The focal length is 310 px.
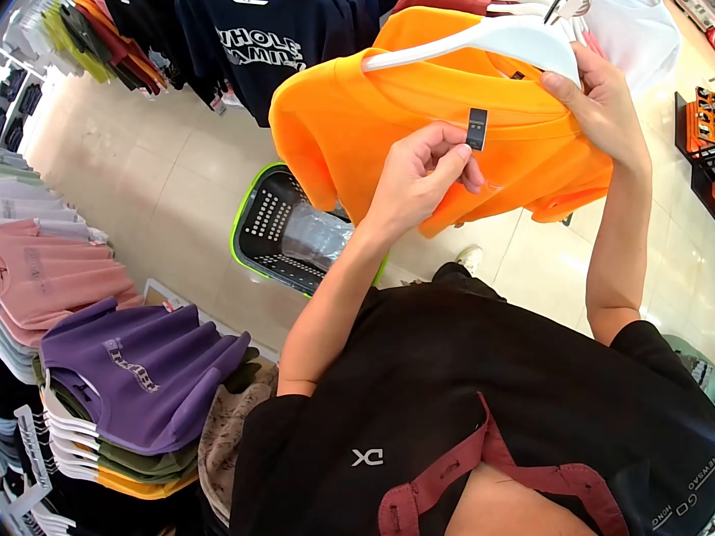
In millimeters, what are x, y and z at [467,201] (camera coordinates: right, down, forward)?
(204, -128, 558)

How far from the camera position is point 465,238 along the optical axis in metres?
1.513

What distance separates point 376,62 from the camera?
215 mm

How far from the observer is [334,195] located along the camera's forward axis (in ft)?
1.807

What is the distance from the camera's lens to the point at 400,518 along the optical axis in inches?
5.16

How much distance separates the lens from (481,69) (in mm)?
416

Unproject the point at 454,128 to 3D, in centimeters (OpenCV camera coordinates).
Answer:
(7.9, -12.1, 24.1)

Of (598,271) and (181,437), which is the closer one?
(598,271)

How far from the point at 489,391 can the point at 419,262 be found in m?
1.307

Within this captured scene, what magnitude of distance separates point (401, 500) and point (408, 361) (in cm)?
18.4

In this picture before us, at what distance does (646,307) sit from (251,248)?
9.454ft

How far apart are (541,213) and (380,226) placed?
36.3cm

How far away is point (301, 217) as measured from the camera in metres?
1.466

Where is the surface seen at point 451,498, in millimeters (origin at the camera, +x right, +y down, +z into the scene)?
(52, 146, 152)

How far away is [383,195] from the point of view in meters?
0.271

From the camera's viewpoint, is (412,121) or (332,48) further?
(332,48)

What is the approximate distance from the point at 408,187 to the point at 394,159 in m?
0.027

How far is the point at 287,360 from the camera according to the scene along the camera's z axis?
0.371 metres

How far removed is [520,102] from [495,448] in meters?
0.282

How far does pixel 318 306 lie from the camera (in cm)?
33.7
